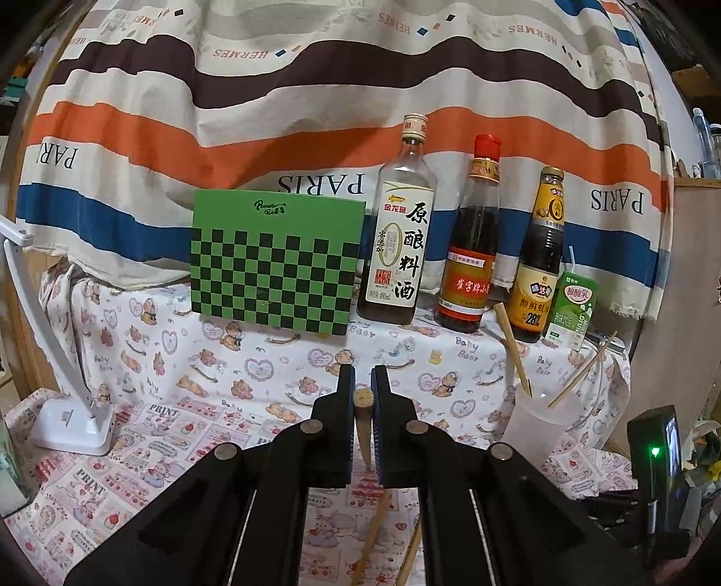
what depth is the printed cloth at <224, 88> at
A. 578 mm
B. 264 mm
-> B.
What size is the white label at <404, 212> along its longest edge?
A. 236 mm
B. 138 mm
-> B.
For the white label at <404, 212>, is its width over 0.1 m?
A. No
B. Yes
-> A.
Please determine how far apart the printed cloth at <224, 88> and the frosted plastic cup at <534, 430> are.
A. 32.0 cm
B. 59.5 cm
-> B.
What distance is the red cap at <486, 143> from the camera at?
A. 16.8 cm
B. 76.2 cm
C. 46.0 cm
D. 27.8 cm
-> D.
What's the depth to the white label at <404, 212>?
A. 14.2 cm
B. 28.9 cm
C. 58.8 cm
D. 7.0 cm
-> B.
